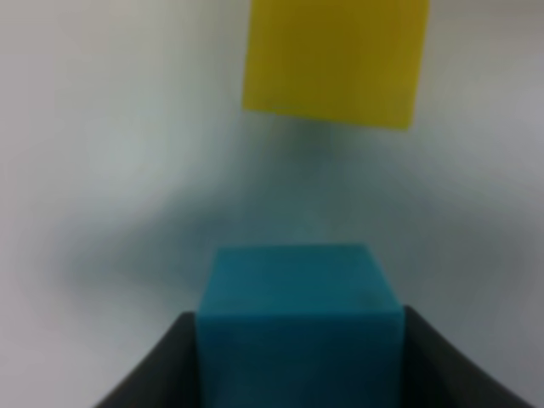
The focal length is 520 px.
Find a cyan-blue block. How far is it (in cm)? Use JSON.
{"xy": [301, 323], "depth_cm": 10.7}
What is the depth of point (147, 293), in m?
0.16
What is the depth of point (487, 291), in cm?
17.0
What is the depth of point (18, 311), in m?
0.16
